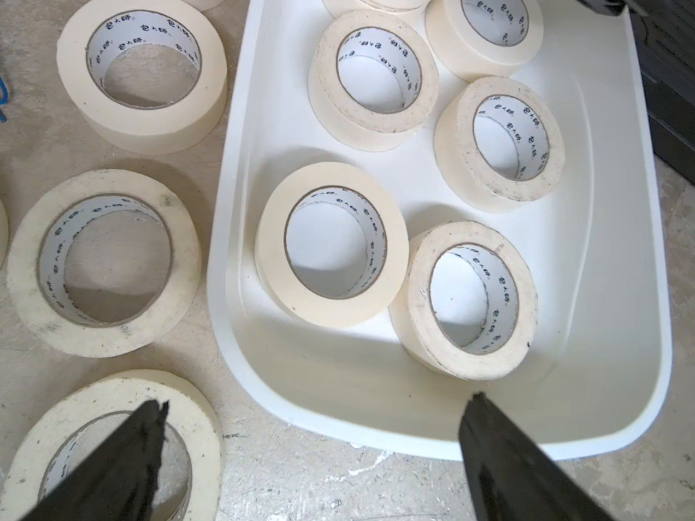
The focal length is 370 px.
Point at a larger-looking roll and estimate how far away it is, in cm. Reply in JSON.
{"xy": [126, 20], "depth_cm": 28.4}
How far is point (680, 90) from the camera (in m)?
0.364
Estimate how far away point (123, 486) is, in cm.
7.7
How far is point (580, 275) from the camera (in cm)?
32.5
